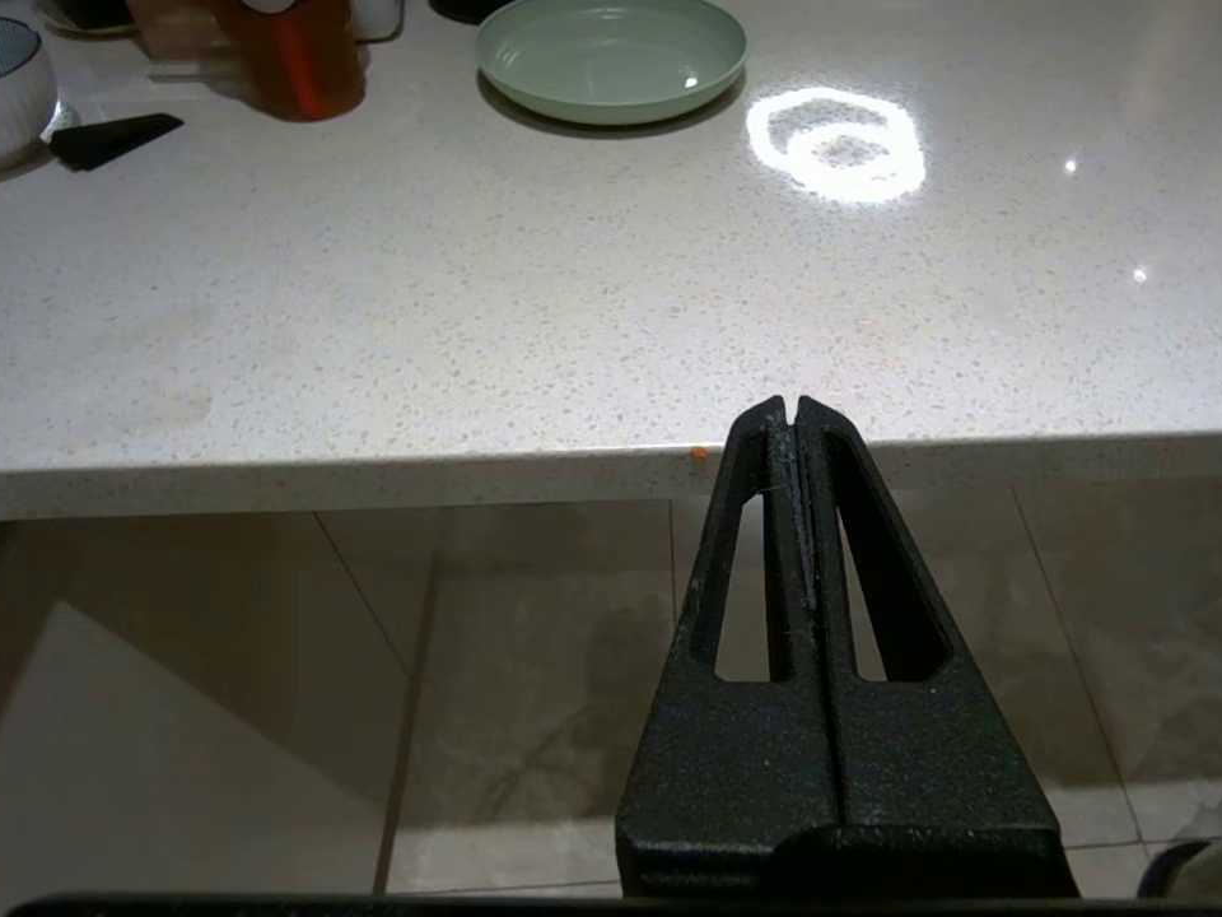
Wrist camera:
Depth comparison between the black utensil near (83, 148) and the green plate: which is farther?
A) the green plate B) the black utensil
A) the green plate
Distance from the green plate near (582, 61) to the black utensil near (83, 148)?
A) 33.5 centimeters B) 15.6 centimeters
A) 33.5 centimeters
